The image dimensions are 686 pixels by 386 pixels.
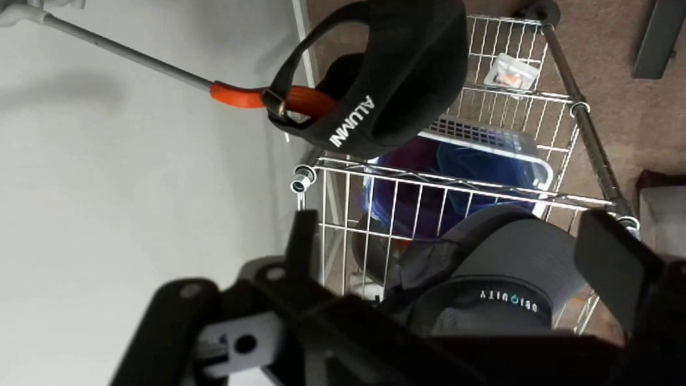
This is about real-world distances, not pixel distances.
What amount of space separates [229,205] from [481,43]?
2.580 feet

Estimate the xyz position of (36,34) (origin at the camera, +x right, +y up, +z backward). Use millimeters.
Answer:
(-374, 194, -598)

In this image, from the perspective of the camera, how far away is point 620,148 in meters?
1.448

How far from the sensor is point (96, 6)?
0.685m

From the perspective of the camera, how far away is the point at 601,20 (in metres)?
1.252

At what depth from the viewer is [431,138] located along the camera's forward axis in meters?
0.743

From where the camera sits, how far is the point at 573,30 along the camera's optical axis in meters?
1.287

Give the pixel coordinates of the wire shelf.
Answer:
(437, 180)

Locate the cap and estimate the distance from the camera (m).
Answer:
[411, 73], 0.383 m

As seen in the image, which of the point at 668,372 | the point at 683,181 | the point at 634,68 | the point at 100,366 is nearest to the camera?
the point at 668,372

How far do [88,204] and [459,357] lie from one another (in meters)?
0.722

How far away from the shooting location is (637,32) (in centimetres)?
124.6

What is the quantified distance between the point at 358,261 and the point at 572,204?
539 millimetres

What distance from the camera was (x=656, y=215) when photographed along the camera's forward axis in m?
1.326

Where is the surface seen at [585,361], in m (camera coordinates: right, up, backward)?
(0.045, -0.031, -0.087)

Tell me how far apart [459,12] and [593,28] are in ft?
3.521

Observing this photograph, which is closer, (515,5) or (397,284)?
(397,284)

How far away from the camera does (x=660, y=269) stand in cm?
11.9

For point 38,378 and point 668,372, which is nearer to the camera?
point 668,372
